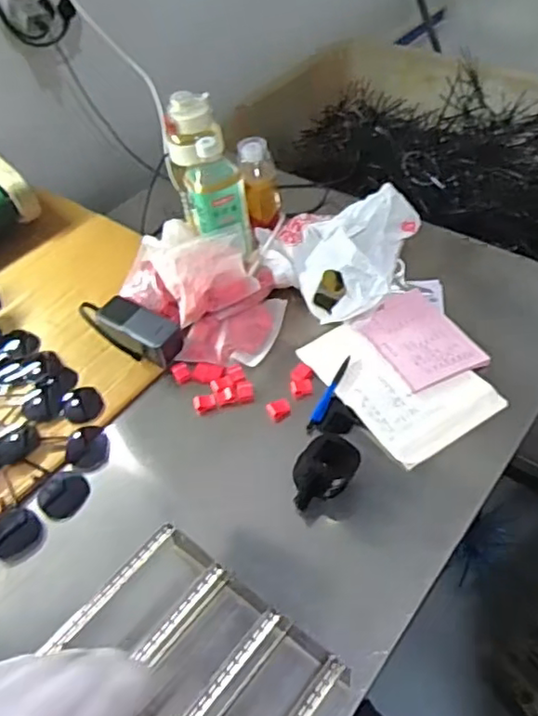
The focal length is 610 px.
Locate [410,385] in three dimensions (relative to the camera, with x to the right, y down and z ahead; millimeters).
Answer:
(191, 38, 820)

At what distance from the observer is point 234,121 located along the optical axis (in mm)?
1625

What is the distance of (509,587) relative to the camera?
4.765 ft

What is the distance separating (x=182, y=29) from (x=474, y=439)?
1245mm

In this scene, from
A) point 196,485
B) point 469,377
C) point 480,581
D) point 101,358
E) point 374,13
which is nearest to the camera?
point 469,377

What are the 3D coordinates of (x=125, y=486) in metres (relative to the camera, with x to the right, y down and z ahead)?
(-0.203, 0.182, 0.867)

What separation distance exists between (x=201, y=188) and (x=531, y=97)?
107.1 centimetres

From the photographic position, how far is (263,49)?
5.815ft

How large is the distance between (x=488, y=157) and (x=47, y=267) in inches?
43.48

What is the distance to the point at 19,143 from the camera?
1.198m

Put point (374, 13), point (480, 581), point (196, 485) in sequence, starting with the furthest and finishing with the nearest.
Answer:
point (374, 13)
point (480, 581)
point (196, 485)

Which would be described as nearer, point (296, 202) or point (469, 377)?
point (469, 377)

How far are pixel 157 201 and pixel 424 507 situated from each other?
91.6 centimetres

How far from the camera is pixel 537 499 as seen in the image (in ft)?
4.839

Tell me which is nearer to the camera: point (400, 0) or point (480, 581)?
point (480, 581)

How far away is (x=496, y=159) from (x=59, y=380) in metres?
1.178

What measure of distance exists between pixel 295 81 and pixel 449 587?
1.382 meters

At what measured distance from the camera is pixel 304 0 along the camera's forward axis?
5.841ft

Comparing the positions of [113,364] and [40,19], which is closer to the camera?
[113,364]

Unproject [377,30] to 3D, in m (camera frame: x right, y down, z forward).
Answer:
(0.354, -1.066, 1.980)

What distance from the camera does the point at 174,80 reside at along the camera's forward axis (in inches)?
61.18

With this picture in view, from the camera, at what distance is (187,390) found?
0.963 m

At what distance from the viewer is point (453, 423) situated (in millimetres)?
788
